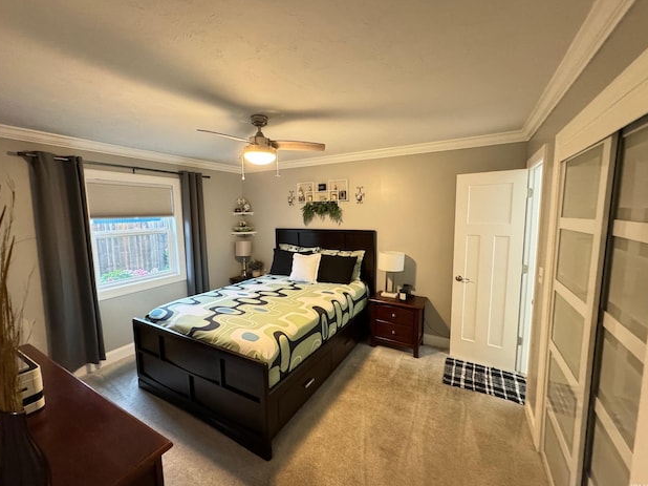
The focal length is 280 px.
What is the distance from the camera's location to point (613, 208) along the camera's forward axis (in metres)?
1.14

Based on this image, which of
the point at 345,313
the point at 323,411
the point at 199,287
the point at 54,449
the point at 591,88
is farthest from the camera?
the point at 199,287

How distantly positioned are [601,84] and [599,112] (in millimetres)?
160

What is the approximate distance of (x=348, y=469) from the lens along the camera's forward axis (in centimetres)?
180

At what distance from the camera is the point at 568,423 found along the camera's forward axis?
147cm

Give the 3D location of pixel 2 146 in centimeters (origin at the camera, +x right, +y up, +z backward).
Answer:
(-274, 82, -236)

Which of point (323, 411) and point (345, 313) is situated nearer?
point (323, 411)

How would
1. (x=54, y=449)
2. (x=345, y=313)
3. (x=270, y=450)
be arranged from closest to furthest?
(x=54, y=449) < (x=270, y=450) < (x=345, y=313)

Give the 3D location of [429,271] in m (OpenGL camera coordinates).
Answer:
(1.27, -0.34, -3.39)

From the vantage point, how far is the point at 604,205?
1157 mm

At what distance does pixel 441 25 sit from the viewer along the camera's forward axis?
3.91ft

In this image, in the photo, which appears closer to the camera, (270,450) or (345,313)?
(270,450)

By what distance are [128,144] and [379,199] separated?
293 cm

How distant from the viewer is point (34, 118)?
2.15m

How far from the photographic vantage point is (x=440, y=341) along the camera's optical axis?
339cm

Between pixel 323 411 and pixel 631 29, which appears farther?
pixel 323 411

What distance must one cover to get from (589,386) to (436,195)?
2.33m

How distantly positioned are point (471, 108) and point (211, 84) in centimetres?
186

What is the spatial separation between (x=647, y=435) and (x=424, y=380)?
81.9 inches

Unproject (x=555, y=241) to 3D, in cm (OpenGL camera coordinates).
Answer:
(139, 1, -170)

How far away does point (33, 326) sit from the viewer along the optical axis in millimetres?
2472

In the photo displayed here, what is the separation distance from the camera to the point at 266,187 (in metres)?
4.43

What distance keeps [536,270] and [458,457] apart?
4.70 feet
